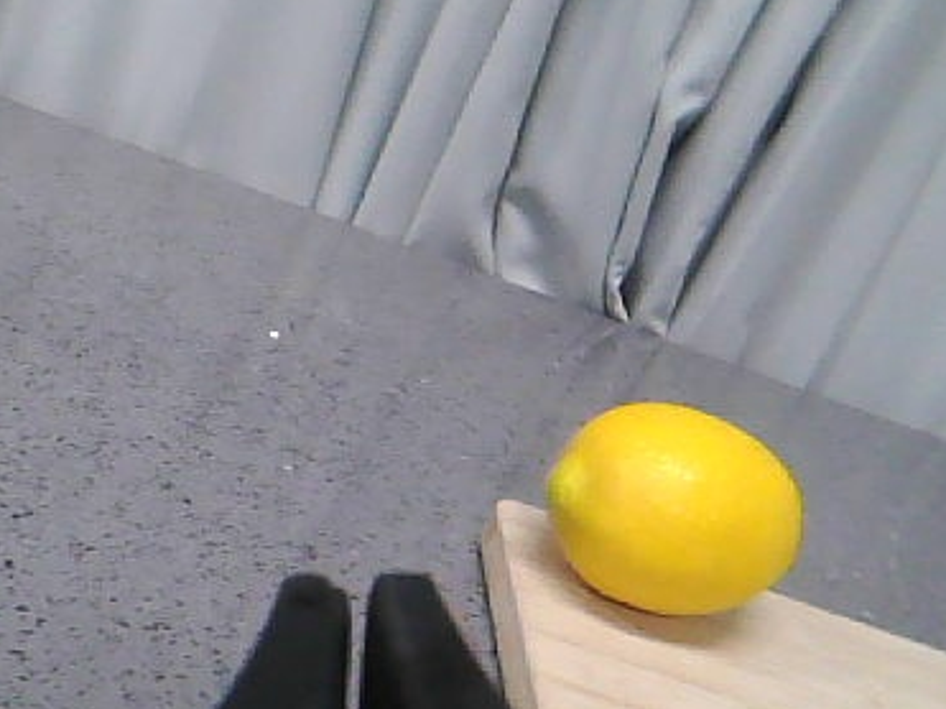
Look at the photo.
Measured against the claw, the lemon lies right.
